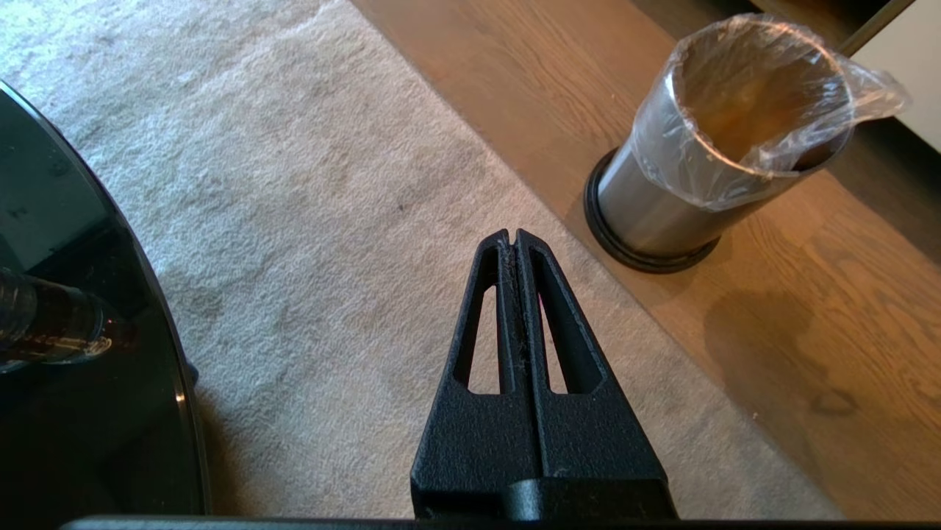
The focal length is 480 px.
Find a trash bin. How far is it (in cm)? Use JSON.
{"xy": [756, 104], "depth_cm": 60.3}
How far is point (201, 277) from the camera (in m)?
0.746
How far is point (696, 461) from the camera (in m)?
0.694
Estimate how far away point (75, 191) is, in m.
0.306
